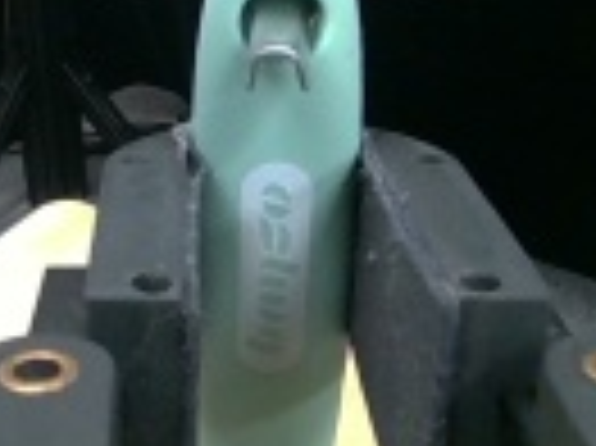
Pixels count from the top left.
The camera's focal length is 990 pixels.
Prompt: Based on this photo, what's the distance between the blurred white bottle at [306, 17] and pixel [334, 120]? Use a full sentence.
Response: I'd need a view that shows the blurred white bottle, and this one doesn't.

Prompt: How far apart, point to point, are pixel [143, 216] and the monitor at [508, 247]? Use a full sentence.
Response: There isn't a monitor in this view.

Prompt: Nearer to camera: the green handle, or pixel [43, 193]? Use a full sentence.
Response: Between the green handle and pixel [43, 193], the one closer to the camera is the green handle.

